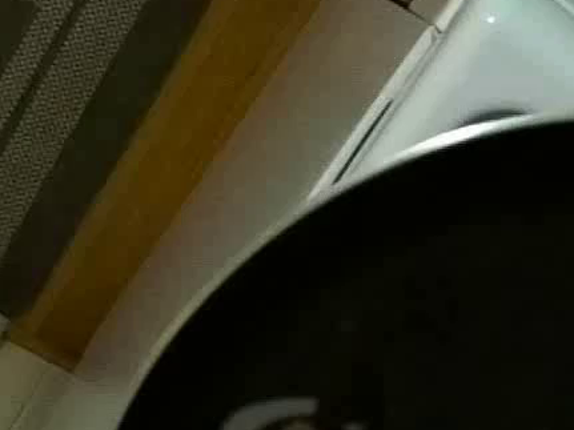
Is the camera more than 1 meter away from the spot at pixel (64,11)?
Yes
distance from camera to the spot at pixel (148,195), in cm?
Somewhere near 134.6 centimeters.
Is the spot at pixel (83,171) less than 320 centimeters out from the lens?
Yes
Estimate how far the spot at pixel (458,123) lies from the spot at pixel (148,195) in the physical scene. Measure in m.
Looks like 1.071 meters.
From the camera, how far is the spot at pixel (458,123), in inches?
Its depth is about 11.8 inches.
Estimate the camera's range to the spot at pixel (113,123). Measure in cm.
132.9 centimeters, roughly.
